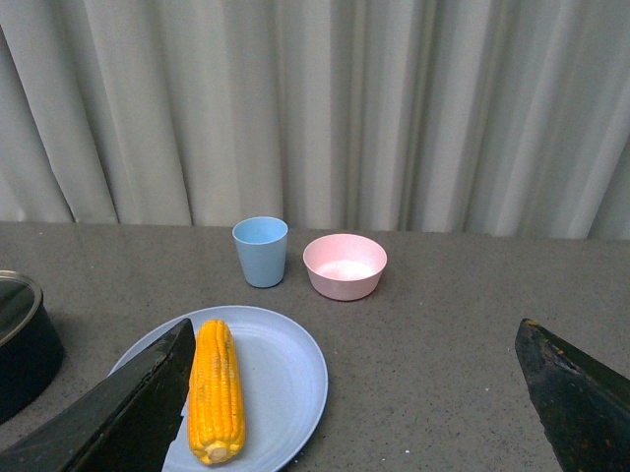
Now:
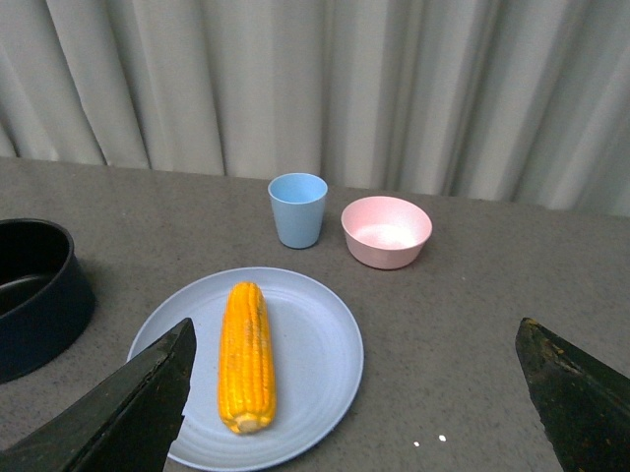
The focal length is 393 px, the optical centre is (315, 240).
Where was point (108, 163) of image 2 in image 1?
[77, 220]
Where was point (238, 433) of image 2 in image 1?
[209, 464]
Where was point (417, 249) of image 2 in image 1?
[376, 279]
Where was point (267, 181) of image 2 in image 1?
[232, 227]
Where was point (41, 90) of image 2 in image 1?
[10, 155]
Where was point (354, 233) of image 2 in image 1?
[317, 269]
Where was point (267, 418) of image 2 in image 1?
[236, 445]
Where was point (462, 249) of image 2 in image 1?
[418, 277]
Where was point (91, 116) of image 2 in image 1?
[59, 176]
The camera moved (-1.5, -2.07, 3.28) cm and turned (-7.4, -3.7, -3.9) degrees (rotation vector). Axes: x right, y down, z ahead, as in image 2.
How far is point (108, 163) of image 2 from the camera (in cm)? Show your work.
Match in image 1: (77, 220)
Lens distortion: small
Corrected for the turn = (77, 220) rotated by (7.4, 3.7, 3.9) degrees = (110, 155)
Shift in y = 155 - 163 = -8 px, too small to triangulate
Depth by eye ≈ 72.1 cm
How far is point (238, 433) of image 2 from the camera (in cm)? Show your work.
Match in image 1: (209, 464)
Lens distortion: small
Corrected for the turn = (209, 464) rotated by (7.4, 3.7, 3.9) degrees = (229, 392)
Shift in y = 392 - 433 = -41 px
Pixels from centre = 392 - 240 = 152 px
Depth = (focal length × move down - pixels from centre × move ahead) / shift = (393 × (-2.07) - 152 × 3.28) / (-41) = (-813.51 - 498.56) / (-41) = -1312.07 / (-41) = 32.0 cm
